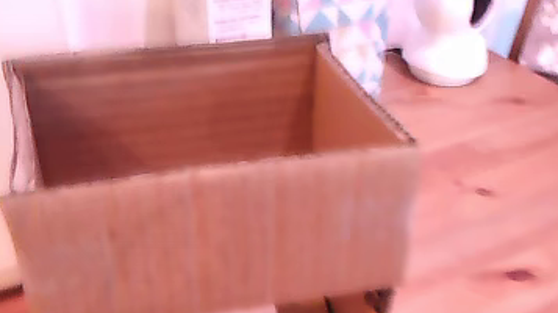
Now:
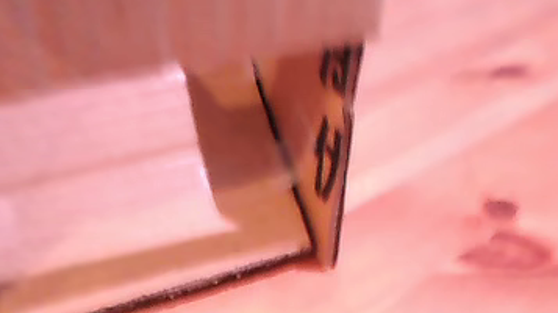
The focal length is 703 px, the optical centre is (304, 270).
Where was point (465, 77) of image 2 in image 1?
[484, 277]
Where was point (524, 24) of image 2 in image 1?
[535, 233]
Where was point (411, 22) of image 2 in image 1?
[445, 228]
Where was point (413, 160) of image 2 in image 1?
out of view
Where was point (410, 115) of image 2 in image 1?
[438, 306]
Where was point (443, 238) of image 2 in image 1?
out of view
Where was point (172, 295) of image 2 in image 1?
out of view
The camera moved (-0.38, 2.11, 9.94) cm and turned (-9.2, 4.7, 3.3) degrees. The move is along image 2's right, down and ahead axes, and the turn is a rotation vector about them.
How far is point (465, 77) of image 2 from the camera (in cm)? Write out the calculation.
Same point in image 1: (484, 277)
Lens distortion: small
With the camera's turn undone = (484, 277) rotated by (9.2, -4.7, -3.3) degrees = (422, 155)
Disparity in y = 155 - 77 = 78 px
Pixels from centre = 155 - 270 = -115 px
Depth = (focal length · move down - pixels from centre · move ahead) / disparity = (703 · 2.11 - (-115) · 9.94) / 78 = (1483.33 - (-1143.1)) / 78 = 2626.43 / 78 = 33.7 cm
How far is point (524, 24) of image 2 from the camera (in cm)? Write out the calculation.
Same point in image 1: (535, 233)
Lens distortion: small
With the camera's turn undone = (535, 233) rotated by (9.2, -4.7, -3.3) degrees = (471, 108)
Disparity in y = 108 - 24 = 84 px
Pixels from centre = 108 - 270 = -162 px
Depth = (focal length · move down - pixels from centre · move ahead) / disparity = (703 · 2.11 - (-162) · 9.94) / 84 = (1483.33 - (-1610.28)) / 84 = 3093.61 / 84 = 36.8 cm
